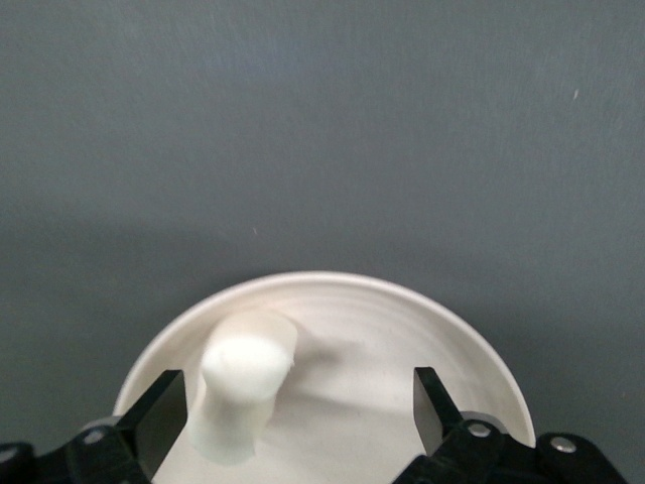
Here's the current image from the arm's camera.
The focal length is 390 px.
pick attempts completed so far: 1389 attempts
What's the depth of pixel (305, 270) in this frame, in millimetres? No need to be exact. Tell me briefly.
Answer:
About 190 mm.
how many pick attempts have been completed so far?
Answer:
1389 pick attempts have been completed so far.
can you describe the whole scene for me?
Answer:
a round white dish sits on a plain dark grey surface, with a smooth, rounded white object in its left part. two black gripper fingers reach in from the bottom corners, one on each side of the dish.
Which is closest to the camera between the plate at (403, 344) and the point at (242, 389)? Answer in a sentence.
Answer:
The nearer one is the point at (242, 389).
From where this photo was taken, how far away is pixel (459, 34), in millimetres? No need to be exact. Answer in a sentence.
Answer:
The camera is 167 mm from pixel (459, 34).
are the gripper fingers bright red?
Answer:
no, they're black.
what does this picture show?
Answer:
a smooth white object in a round white dish on a grey surface, seen between two black gripper fingers.
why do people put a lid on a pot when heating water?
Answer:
a lid keeps the heat in, so the water boils faster.
